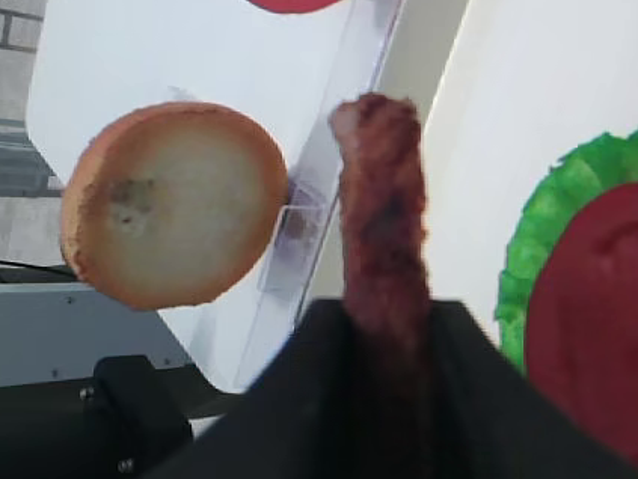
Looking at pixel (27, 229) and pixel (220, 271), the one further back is pixel (27, 229).
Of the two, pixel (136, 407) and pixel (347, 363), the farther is pixel (136, 407).
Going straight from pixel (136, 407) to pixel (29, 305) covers 53.3 cm.
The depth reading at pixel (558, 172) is 20.5 cm.
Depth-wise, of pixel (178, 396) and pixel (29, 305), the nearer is pixel (178, 396).
